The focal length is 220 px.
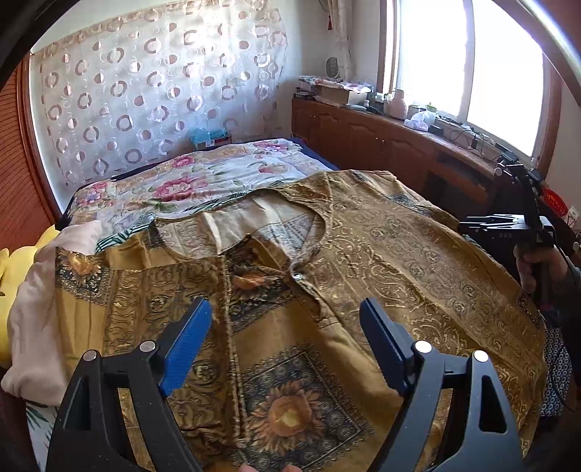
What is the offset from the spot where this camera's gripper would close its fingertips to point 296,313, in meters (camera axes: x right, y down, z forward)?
(0.010, 0.024, 0.054)

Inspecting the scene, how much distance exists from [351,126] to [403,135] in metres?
0.449

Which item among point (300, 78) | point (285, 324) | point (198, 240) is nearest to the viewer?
point (285, 324)

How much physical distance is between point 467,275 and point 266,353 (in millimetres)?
256

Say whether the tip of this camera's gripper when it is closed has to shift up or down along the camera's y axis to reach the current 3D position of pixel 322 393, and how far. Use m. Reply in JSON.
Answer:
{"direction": "down", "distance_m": 0.076}

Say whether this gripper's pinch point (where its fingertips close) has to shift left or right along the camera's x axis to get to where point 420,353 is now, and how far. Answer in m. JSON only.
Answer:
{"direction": "right", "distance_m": 0.049}

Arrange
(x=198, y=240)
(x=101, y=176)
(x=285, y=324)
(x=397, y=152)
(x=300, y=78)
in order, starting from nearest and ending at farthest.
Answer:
(x=285, y=324), (x=198, y=240), (x=397, y=152), (x=101, y=176), (x=300, y=78)

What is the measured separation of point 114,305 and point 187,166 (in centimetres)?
106.9

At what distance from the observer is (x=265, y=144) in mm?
1302

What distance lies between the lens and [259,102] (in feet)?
5.578

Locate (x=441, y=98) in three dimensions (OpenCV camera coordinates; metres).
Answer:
(1.132, -1.055, 1.067)

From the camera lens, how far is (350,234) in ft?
0.883

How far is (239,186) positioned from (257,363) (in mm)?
836

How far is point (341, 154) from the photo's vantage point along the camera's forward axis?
1.607 meters

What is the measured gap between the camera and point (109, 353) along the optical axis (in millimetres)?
134

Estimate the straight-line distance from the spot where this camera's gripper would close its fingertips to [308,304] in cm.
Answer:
6.4

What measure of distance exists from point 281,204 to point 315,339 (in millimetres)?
197

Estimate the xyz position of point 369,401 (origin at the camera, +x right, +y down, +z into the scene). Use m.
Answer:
(0.061, 0.114, 0.125)

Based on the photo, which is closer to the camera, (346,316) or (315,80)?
(346,316)

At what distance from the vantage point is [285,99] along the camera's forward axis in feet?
5.941

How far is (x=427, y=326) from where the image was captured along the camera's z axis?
0.568ft

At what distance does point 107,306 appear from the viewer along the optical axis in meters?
0.164

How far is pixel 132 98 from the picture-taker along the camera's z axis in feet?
3.767

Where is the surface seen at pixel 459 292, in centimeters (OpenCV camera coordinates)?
(20.2, 5.7, 19.8)

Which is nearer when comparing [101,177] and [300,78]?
[101,177]

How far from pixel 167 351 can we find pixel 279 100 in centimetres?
219.3
